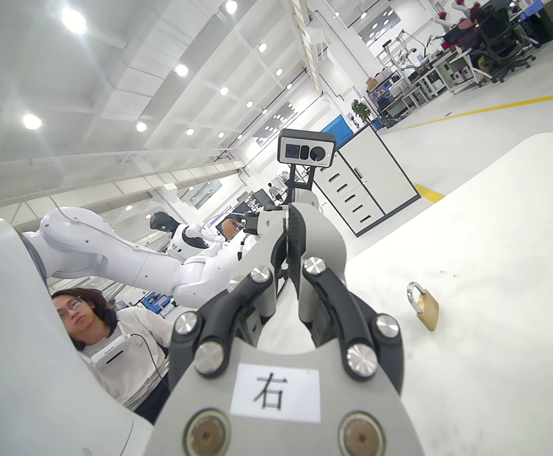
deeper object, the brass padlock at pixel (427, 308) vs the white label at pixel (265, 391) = the brass padlock
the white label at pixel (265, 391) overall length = 0.8 in
